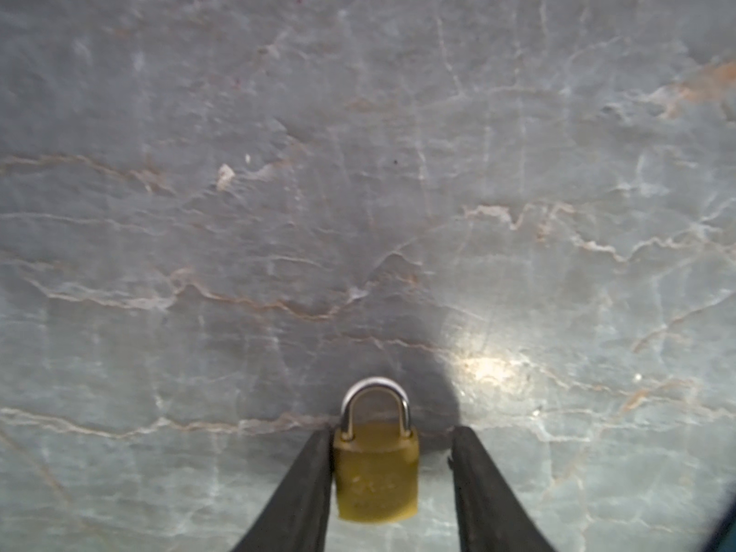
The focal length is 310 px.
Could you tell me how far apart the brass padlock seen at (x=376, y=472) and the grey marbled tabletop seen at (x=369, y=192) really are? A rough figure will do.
roughly 3 inches

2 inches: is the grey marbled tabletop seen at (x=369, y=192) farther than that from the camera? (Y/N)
Y.

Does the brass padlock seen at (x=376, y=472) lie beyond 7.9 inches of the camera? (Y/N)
N.

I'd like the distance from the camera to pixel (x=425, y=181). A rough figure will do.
I'd estimate 3 inches.

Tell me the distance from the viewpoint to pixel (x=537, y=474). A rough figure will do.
I'd say 4 inches.

